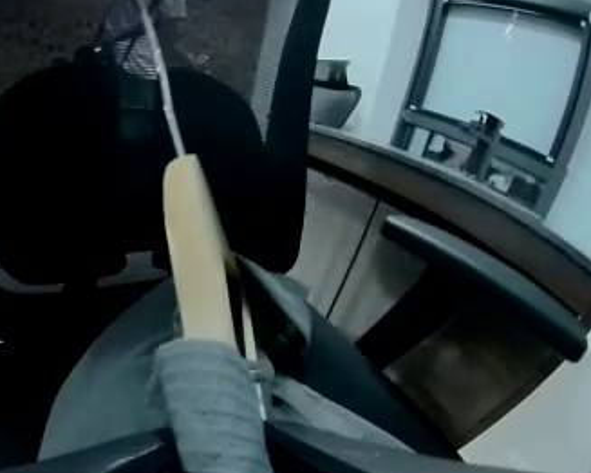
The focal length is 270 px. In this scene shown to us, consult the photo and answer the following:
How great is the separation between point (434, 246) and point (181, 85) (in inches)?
12.63

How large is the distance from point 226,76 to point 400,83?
1.63 metres

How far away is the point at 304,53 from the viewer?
14.07 inches

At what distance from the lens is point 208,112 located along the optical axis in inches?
12.27

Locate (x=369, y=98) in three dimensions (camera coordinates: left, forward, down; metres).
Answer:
(-0.437, 1.566, -0.796)

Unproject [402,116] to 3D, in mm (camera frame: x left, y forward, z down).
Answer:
(-674, 1708, -759)

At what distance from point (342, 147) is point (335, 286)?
292 mm

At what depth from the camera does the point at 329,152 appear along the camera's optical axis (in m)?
0.58

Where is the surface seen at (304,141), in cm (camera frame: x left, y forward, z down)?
(-1.5, 38.8, -13.3)

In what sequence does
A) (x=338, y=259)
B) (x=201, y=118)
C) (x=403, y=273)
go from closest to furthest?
(x=201, y=118) < (x=403, y=273) < (x=338, y=259)

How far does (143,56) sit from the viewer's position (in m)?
0.25

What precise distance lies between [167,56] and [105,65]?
67mm

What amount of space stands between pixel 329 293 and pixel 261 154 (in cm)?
37.3

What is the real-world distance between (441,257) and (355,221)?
289mm

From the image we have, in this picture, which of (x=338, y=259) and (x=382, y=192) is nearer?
(x=382, y=192)

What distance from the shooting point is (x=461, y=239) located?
40.1cm

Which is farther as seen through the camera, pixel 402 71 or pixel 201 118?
pixel 402 71

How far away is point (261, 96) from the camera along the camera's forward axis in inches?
13.60

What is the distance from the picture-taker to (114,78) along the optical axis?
234 mm

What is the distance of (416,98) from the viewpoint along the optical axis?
166.0cm

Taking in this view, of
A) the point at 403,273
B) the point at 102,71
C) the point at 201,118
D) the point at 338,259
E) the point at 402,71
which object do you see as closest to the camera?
the point at 102,71

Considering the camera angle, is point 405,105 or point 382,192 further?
point 405,105

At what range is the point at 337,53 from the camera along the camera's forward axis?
1.69m
